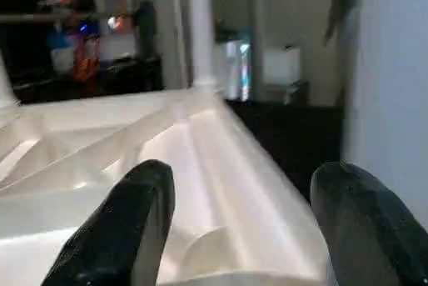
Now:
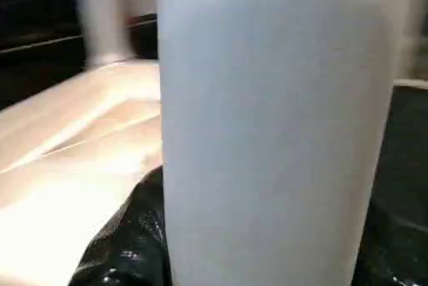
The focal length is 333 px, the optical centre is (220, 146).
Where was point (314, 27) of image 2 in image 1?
out of view
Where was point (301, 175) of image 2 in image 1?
out of view
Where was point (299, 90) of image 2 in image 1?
out of view
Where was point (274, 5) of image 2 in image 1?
out of view
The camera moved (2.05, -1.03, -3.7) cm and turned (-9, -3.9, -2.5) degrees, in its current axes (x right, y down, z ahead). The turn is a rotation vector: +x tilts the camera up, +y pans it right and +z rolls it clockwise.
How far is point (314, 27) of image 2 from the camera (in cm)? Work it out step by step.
Same point in image 1: out of view, so can't triangulate
Estimated depth: about 5.3 cm
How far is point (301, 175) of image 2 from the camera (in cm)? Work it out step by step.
Same point in image 1: out of view, so can't triangulate
Estimated depth: about 6.2 cm
